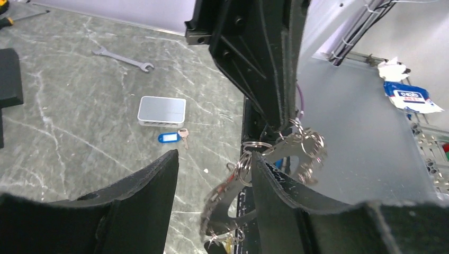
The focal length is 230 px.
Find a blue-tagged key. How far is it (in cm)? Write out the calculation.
Location: (167, 137)
Edges: (157, 138), (180, 136)
Size in pixels = sqrt((180 - 157)^2 + (138 - 136)^2) = 23 px
Physical size ≈ 4.9 cm
Distance = focal length * physical size / size in pixels = 230 * 4.9 / 23 = 49.0 cm
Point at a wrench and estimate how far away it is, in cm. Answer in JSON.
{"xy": [101, 52], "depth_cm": 61.4}
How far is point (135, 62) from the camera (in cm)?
61.7
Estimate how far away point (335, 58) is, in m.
0.755
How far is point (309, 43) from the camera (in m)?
0.446
